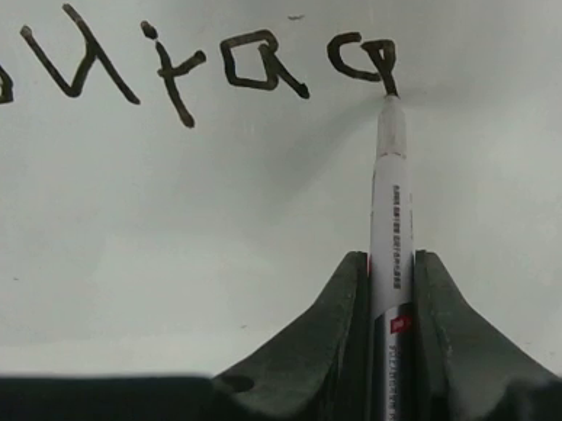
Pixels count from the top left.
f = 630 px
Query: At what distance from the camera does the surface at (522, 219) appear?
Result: approx. 218 mm
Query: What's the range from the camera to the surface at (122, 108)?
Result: approx. 194 mm
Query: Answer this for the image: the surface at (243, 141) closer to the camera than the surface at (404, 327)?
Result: no
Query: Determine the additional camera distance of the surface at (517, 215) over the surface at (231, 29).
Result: approx. 47 mm
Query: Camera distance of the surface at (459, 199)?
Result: approx. 212 mm
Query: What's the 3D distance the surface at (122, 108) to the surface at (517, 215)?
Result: approx. 136 mm
